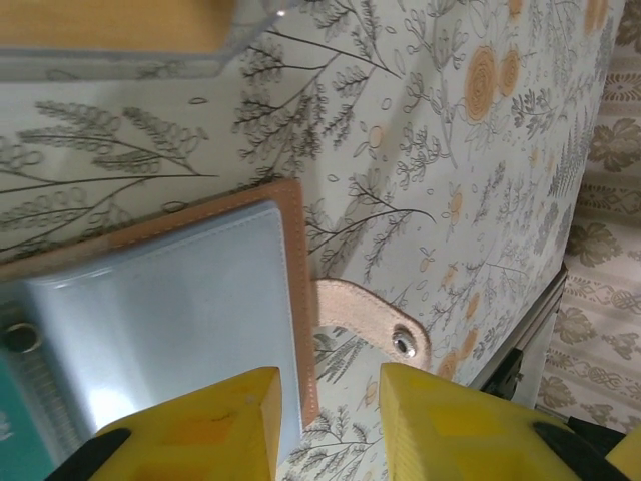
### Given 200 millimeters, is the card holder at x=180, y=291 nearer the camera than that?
Yes

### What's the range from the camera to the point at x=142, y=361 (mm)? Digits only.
94

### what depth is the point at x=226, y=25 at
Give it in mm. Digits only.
84

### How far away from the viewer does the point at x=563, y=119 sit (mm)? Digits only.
358

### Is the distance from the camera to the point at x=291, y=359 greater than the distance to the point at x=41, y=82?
Yes

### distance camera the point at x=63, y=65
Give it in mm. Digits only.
76

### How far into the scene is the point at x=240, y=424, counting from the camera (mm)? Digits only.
66

